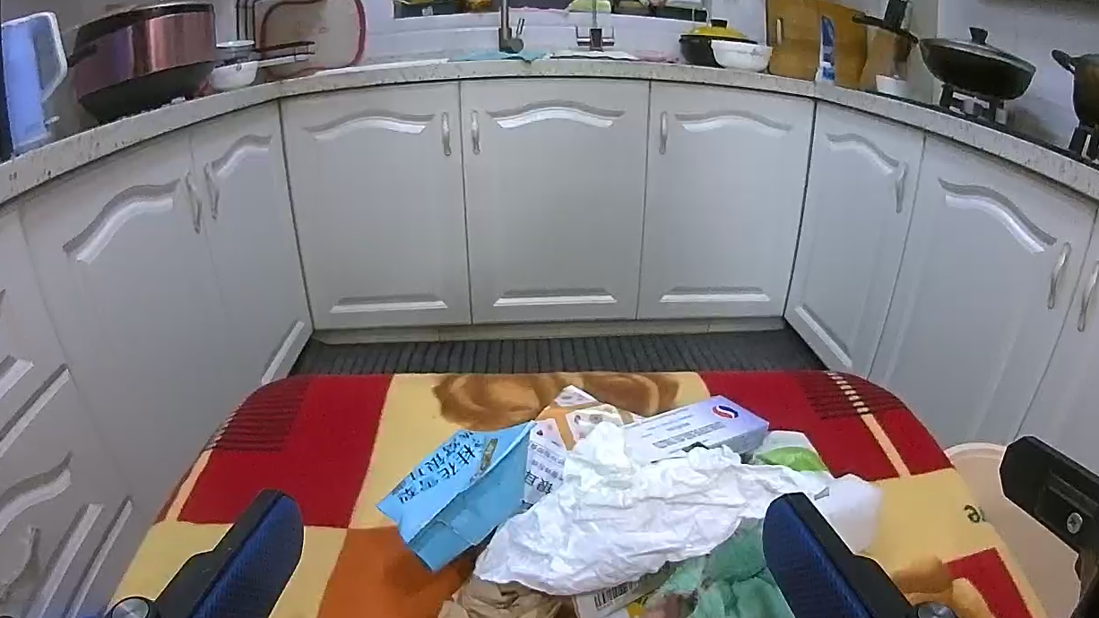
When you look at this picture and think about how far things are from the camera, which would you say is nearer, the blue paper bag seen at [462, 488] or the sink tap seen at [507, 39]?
The blue paper bag
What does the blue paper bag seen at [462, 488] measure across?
2.6 inches
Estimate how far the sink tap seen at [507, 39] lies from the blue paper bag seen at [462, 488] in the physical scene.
63.2 inches
